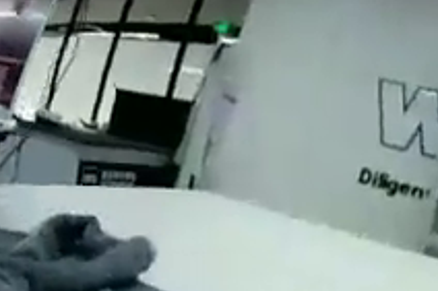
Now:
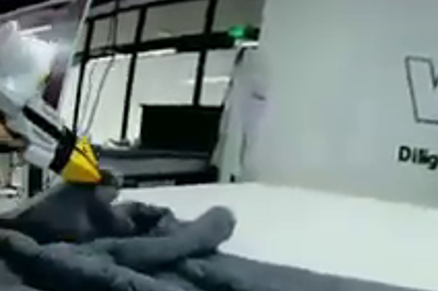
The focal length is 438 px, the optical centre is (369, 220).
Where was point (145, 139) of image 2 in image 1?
[114, 124]
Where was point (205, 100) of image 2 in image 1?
[178, 93]
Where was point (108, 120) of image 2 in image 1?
[81, 99]
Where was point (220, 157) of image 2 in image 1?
[183, 156]
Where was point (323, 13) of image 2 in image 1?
[305, 23]
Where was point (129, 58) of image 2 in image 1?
[111, 37]
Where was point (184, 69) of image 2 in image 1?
[164, 57]
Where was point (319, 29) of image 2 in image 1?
[299, 39]
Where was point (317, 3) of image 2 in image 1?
[301, 12]
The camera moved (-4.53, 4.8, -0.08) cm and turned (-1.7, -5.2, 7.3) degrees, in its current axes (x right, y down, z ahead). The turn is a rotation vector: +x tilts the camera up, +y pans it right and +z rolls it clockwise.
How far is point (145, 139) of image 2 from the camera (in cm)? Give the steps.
In image 1: (114, 124)
Lens distortion: too large to triangulate
Estimated depth ≈ 390.4 cm
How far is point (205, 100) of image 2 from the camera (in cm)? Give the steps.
In image 1: (178, 93)
Lens distortion: too large to triangulate
Estimated depth ≈ 402.2 cm
